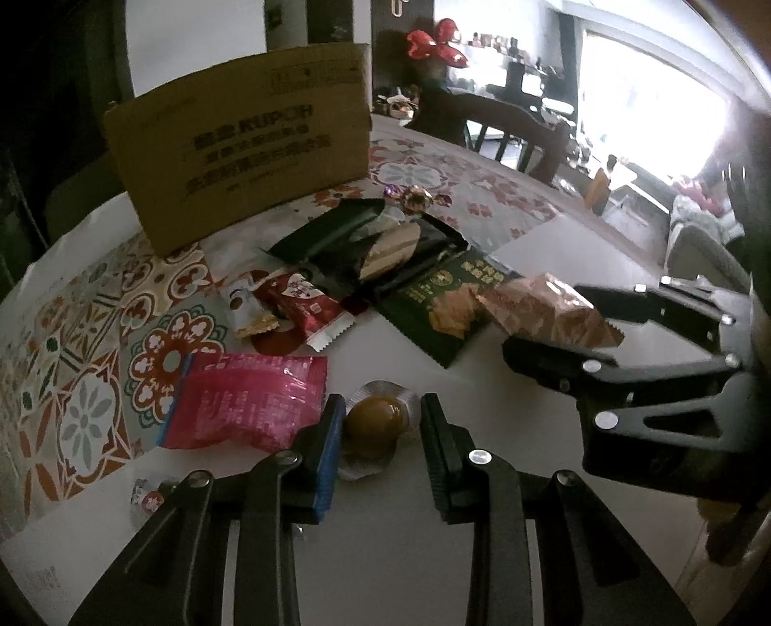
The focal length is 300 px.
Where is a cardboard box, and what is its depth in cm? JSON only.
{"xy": [231, 140], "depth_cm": 17.9}
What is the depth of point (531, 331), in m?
0.126
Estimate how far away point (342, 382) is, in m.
0.143
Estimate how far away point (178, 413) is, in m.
0.112
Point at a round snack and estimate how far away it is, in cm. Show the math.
Location: (376, 420)
Opposite edges: (350, 409), (396, 438)
Span in the image = √((396 − 350)² + (438 − 409)²) = 54 px
Physical span ≈ 2.2 cm
Depth = focal length × physical span / span in the image = 300 × 2.2 / 54 = 12.2 cm
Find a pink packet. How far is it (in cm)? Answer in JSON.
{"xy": [255, 400], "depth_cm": 11.3}
